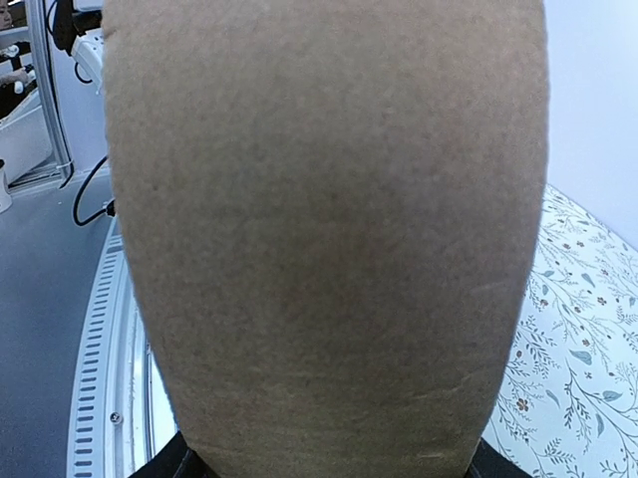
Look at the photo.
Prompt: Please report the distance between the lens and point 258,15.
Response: about 0.037 metres

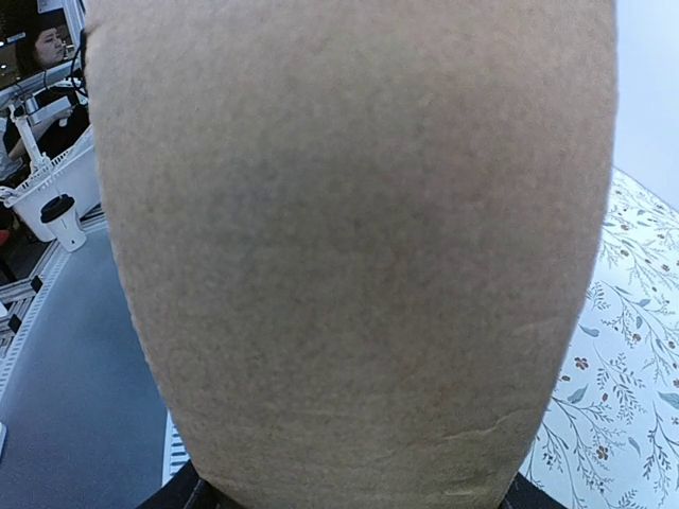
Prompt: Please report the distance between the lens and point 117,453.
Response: about 0.302 metres

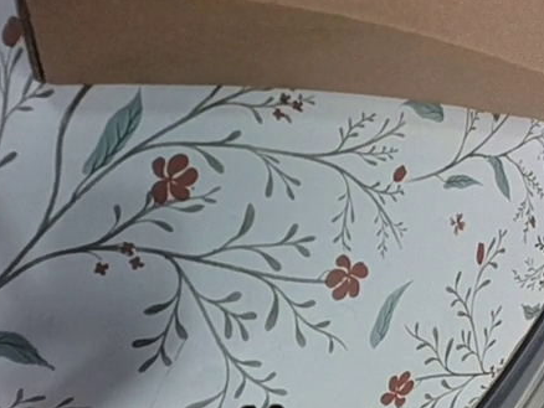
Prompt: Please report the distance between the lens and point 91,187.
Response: about 0.113 metres

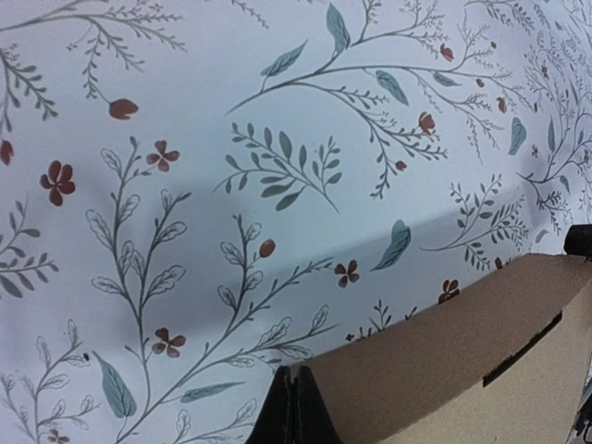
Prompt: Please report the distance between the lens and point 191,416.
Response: about 0.119 metres

